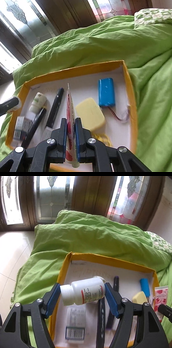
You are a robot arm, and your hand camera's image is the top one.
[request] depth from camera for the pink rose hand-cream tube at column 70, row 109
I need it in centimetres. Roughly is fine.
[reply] Roughly 11 centimetres from the viewpoint.
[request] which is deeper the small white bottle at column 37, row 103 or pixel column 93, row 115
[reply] The small white bottle at column 37, row 103 is further.
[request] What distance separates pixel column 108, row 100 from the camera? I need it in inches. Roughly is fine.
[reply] It's 8 inches away.
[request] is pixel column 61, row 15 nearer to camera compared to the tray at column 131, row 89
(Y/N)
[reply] N.
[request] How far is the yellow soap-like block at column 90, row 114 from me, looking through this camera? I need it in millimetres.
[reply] The camera is 190 millimetres from the yellow soap-like block at column 90, row 114.
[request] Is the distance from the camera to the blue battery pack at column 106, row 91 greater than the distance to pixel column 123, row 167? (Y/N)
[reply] Y.
